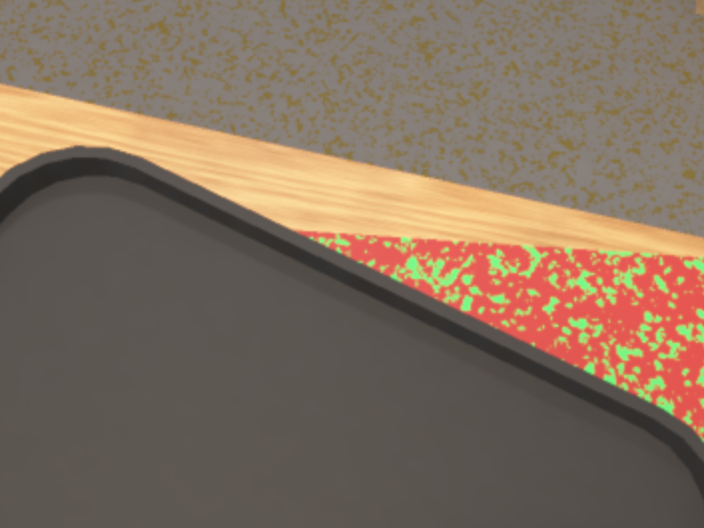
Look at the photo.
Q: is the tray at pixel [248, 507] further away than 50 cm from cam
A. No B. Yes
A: A
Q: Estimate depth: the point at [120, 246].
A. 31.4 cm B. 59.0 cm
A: A
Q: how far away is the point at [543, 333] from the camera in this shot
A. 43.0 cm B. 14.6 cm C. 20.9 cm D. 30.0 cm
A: D
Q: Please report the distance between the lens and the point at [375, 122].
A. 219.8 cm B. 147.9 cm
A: B
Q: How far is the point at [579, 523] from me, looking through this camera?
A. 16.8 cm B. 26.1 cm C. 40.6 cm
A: B
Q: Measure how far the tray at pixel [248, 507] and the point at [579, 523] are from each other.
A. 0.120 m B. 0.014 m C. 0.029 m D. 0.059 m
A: A
